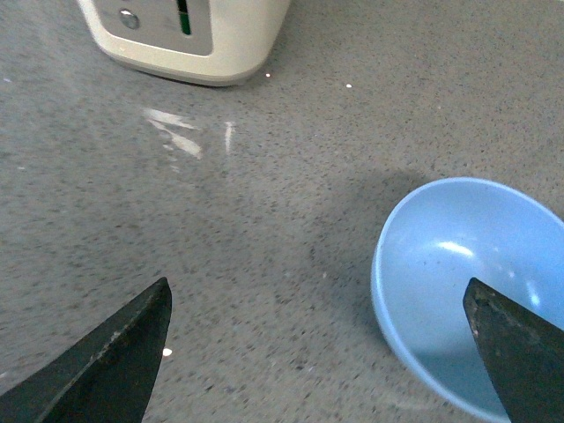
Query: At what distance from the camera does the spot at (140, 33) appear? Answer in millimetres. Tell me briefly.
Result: It's 251 millimetres away.
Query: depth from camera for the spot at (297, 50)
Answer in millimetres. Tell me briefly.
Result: I'd say 343 millimetres.
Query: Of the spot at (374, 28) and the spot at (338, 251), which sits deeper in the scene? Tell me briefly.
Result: The spot at (374, 28), I'd say.
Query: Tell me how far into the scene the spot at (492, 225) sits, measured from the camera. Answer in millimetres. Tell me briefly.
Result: The depth is 233 millimetres.
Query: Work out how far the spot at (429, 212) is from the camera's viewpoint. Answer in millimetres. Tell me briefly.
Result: Somewhere near 227 millimetres.
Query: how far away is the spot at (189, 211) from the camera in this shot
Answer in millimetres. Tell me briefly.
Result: It's roughly 249 millimetres from the lens.
